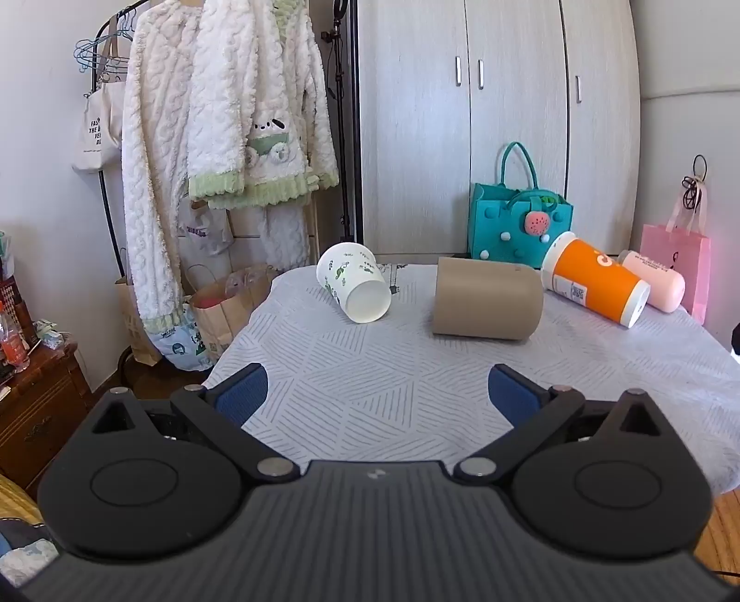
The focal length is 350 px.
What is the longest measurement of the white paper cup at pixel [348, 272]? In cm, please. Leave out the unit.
9.8
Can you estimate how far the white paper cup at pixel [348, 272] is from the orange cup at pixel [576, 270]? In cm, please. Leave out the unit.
27.1
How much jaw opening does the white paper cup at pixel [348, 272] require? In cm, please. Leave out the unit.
5.8
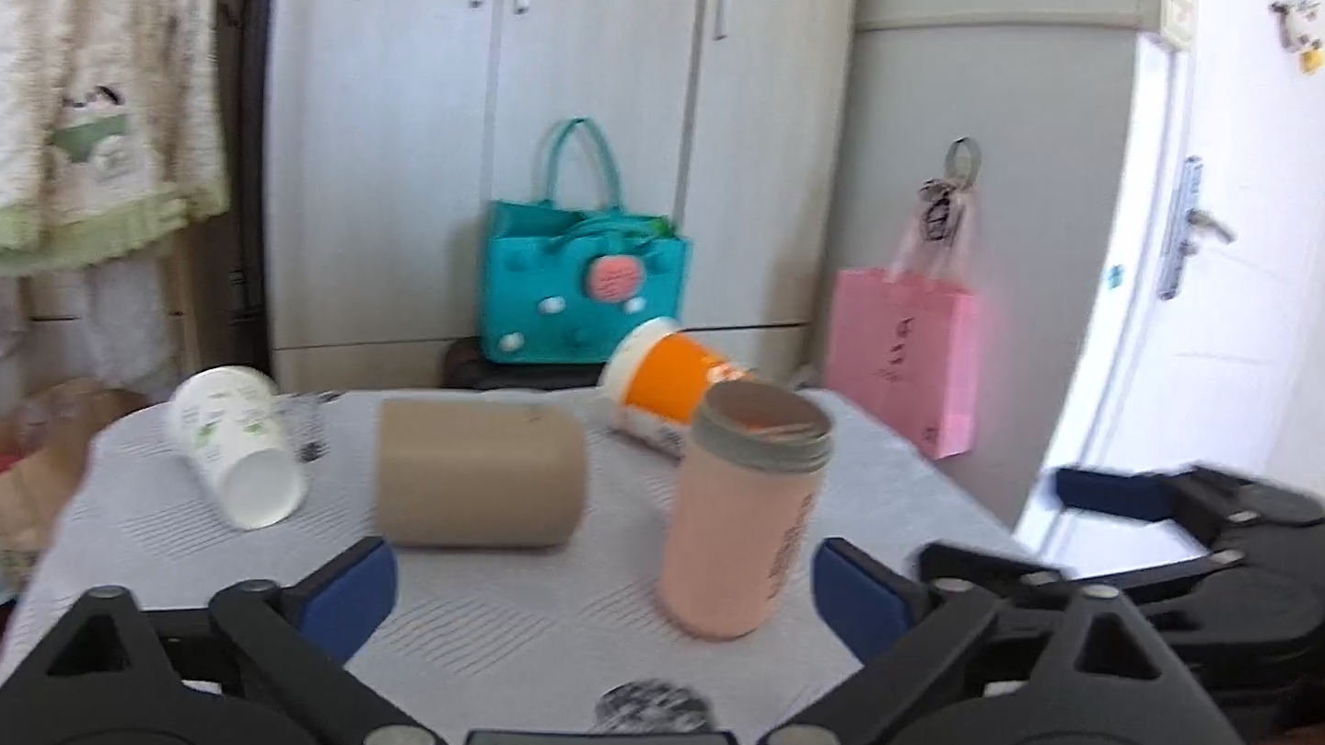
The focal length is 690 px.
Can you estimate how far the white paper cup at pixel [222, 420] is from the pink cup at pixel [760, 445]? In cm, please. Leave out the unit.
27.4
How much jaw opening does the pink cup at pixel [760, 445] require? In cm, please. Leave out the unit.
5.7
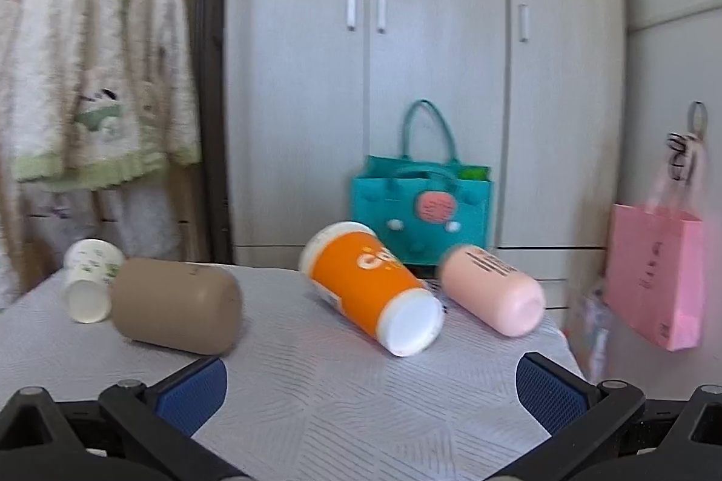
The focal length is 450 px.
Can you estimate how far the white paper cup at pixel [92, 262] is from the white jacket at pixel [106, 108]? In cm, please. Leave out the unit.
48.6
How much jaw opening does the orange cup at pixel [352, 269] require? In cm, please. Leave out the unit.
6.7
